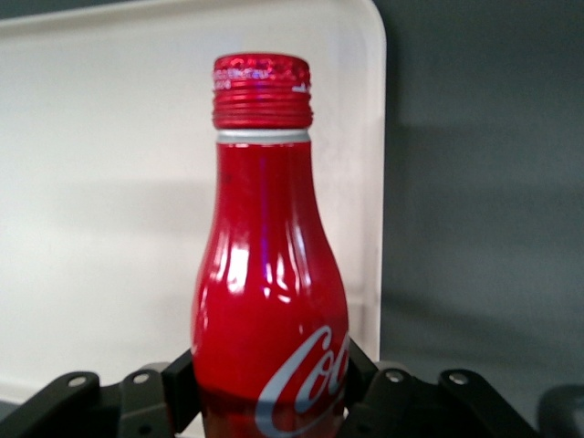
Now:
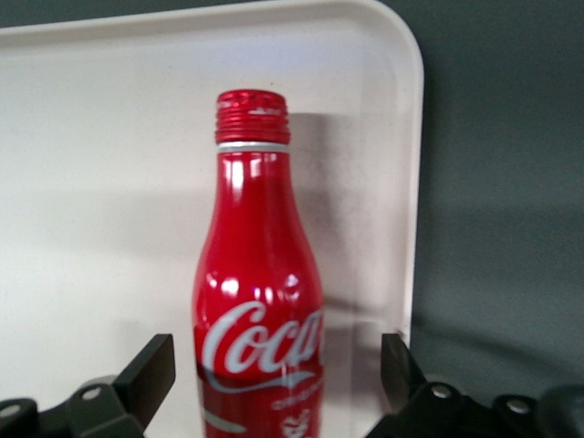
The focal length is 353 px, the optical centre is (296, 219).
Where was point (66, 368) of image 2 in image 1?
[103, 309]
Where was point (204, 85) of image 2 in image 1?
[210, 59]
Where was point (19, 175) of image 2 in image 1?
[55, 146]
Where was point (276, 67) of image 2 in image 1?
[271, 41]
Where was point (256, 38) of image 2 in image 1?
[253, 16]
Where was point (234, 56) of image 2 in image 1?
[235, 32]
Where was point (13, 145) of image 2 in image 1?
[48, 119]
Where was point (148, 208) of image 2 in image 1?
[166, 169]
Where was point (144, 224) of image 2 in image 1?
[164, 183]
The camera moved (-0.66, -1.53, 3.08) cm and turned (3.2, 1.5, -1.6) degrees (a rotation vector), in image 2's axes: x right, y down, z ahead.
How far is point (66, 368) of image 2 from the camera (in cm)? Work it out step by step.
In image 1: (103, 309)
Lens distortion: small
With the camera's turn undone = (103, 309) rotated by (-3.2, -1.5, 1.6) degrees = (85, 326)
Shift in y = 326 - 368 = -42 px
Pixels from centre = 326 - 219 = 107 px
Depth = (focal length · move down - pixels from centre · move ahead) / shift = (353 · (-1.53) - 107 · 3.08) / (-42) = (-540.09 - 329.56) / (-42) = -869.65 / (-42) = 20.7 cm
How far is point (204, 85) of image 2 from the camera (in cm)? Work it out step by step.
In image 1: (210, 59)
Lens distortion: small
With the camera's turn undone = (210, 59) rotated by (-3.2, -1.5, 1.6) degrees = (206, 79)
Shift in y = 79 - 85 = -6 px, too small to triangulate
Depth ≈ 16.9 cm
